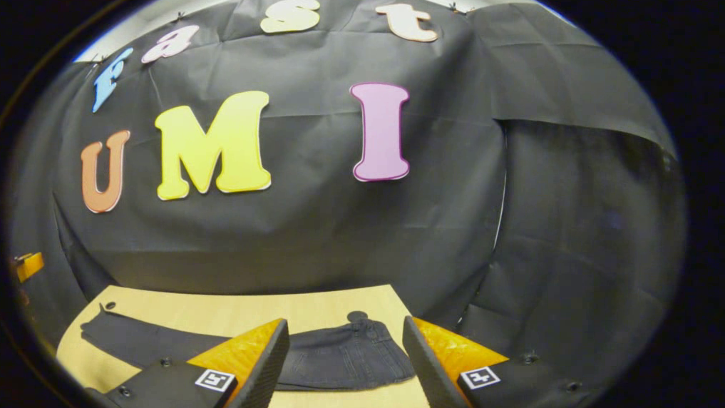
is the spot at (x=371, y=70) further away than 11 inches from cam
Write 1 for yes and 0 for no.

1

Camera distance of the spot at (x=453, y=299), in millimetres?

730 millimetres from the camera.

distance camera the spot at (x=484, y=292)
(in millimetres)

731 millimetres, roughly.

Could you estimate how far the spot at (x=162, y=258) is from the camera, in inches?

Close to 18 inches.

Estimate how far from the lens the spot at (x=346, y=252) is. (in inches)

The depth is 24 inches.

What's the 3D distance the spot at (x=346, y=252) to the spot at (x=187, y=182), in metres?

About 0.49 metres, straight-line.

